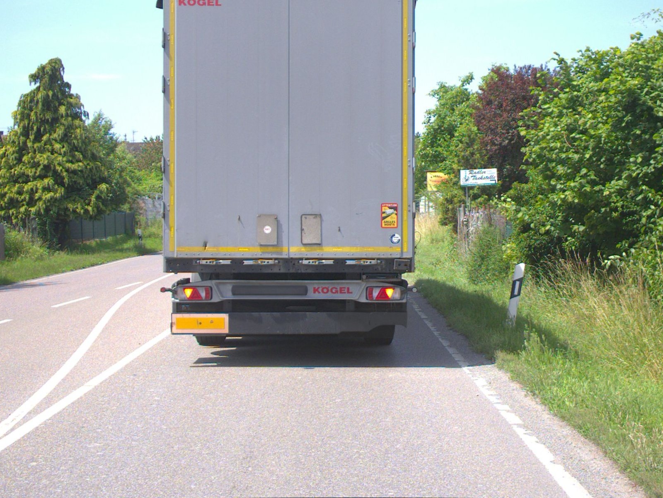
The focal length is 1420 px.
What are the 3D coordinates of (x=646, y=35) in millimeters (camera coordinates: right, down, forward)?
(4828, -3248, 21676)

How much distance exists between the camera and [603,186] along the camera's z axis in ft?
67.6

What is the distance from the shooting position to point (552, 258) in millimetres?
24002

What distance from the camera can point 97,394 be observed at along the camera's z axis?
40.6ft

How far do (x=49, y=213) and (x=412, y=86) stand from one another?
4212 cm

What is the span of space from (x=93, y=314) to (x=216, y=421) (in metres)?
12.0

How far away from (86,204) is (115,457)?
46.3 m

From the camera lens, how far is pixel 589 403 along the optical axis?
11.1 m

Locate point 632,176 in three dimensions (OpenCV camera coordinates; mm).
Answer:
(4369, -1039, 20590)

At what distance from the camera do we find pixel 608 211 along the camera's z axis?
22.4 metres

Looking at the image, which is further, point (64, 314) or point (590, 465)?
point (64, 314)

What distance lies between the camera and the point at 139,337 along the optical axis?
1819cm

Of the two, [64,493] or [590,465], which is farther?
[590,465]

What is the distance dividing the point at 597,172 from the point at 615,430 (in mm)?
11127

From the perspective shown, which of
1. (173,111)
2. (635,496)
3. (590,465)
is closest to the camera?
(635,496)

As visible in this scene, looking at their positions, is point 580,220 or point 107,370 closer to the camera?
point 107,370

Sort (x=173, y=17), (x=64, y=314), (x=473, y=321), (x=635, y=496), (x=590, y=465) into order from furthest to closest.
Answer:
(x=64, y=314), (x=473, y=321), (x=173, y=17), (x=590, y=465), (x=635, y=496)

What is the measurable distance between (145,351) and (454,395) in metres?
4.99

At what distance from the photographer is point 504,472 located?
339 inches

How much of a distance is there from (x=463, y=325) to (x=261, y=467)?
1118 cm

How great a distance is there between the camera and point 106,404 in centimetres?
1173

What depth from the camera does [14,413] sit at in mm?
11183

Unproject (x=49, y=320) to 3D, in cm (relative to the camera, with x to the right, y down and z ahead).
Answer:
(-419, 105, 2111)
